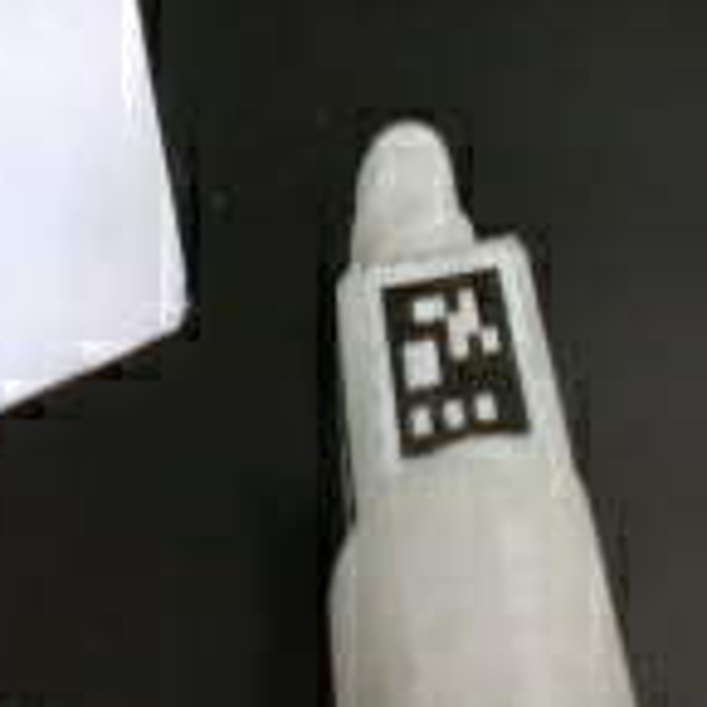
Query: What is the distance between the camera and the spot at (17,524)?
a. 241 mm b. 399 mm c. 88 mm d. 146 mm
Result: d
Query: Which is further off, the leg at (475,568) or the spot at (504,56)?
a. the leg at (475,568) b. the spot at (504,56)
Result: b
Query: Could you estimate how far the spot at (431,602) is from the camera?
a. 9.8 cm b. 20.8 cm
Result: a
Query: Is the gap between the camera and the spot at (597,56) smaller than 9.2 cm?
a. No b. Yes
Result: a
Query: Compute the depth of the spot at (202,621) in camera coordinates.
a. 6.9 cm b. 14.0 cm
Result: b
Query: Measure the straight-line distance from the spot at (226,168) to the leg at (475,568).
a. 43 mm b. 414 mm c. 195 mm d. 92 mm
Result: d
